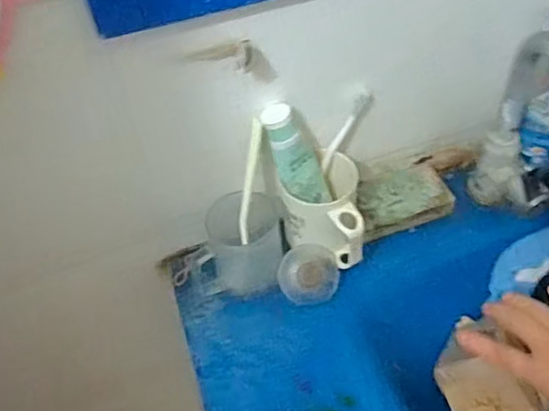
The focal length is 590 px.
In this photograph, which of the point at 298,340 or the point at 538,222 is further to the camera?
the point at 538,222

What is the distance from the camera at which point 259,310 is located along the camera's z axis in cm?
62.6

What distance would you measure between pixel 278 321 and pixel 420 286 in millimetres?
176

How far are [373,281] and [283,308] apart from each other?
107 mm

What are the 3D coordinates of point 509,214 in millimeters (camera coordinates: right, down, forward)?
(274, 10, 690)

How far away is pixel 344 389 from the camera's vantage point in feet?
1.907

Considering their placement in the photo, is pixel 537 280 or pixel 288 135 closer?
pixel 288 135

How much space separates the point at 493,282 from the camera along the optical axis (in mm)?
698

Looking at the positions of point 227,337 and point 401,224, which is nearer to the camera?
point 227,337

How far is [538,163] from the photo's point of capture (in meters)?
0.687

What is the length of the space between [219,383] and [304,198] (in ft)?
0.649

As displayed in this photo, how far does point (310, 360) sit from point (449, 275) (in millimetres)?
207

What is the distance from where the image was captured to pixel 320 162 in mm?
632

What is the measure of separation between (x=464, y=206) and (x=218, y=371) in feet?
1.118

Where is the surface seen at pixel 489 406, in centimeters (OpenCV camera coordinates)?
(20.4, 18.8, 57.6)

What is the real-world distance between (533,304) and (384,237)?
195 millimetres

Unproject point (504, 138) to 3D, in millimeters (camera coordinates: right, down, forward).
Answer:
(249, -72, 630)

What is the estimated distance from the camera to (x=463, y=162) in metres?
0.731

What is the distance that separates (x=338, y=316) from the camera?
623 mm

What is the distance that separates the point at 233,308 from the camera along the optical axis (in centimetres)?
62.6

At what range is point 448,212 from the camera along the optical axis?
691 mm
